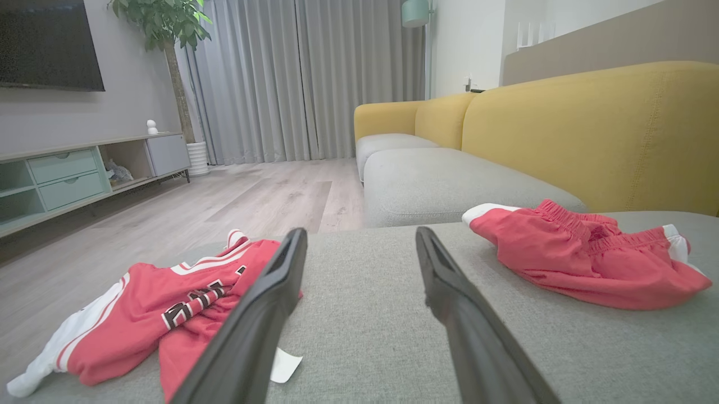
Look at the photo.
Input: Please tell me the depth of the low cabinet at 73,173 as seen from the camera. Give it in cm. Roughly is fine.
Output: 155
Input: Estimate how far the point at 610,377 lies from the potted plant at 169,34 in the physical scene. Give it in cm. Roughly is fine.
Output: 373
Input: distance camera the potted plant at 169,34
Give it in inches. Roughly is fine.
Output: 104
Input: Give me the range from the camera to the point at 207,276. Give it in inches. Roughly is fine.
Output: 11
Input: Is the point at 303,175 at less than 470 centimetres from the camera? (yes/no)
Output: Yes
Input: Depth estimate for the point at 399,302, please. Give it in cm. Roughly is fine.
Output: 29
